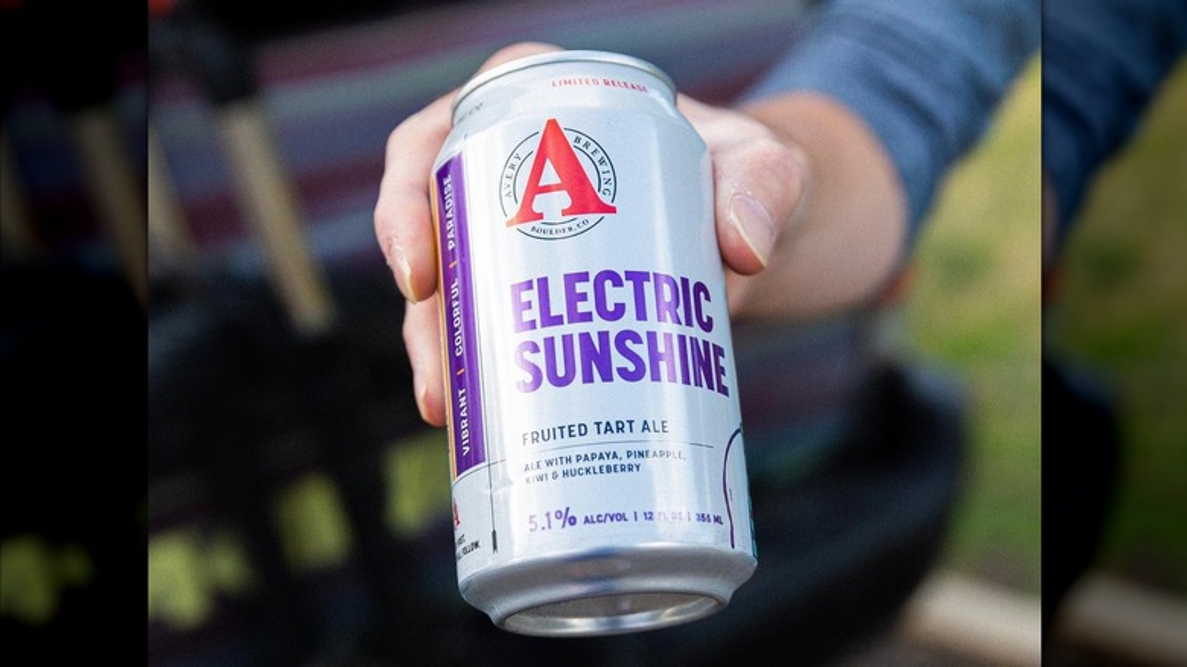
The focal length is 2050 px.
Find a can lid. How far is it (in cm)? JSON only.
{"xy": [560, 58], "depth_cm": 47.3}
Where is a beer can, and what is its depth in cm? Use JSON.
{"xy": [588, 352], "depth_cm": 45.3}
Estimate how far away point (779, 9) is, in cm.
58.2
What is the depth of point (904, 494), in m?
0.559
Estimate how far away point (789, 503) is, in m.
0.567
